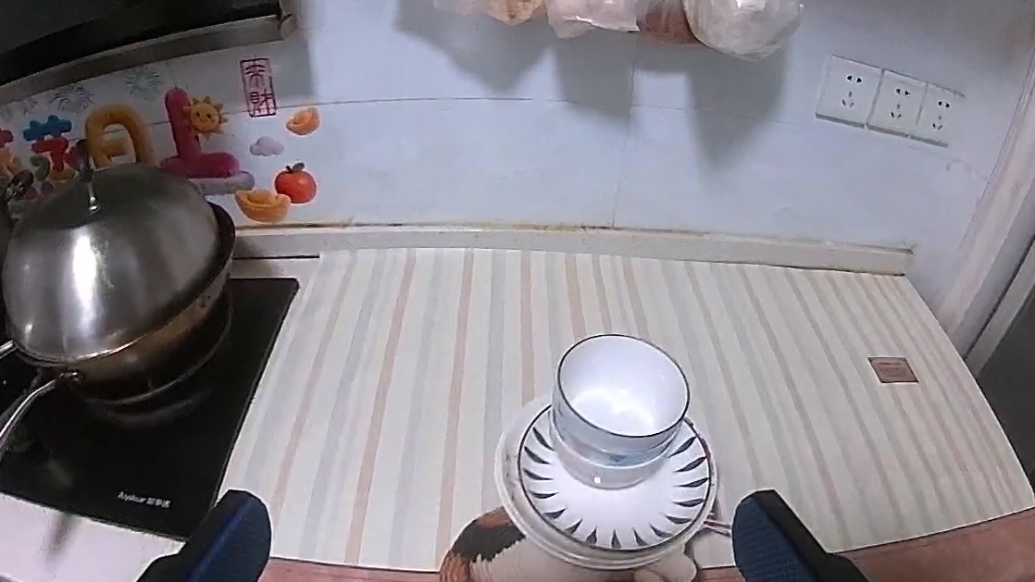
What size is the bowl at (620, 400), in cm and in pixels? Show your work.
True size ≈ 13.6 cm
Edge pixels: (603, 487), (632, 337)
Size in the image = sqrt((632 - 603)^2 + (487 - 337)^2) = 153 px
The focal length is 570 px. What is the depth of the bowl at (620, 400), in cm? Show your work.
Distance = focal length * true size / size in the image = 570 * 13.6 / 153 = 50.7 cm
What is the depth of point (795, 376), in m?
0.639
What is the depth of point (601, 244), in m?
0.794
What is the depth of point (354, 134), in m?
0.694
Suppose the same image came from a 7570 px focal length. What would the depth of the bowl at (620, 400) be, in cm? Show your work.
Distance = focal length * true size / size in the image = 7570 * 13.6 / 153 = 672.9 cm
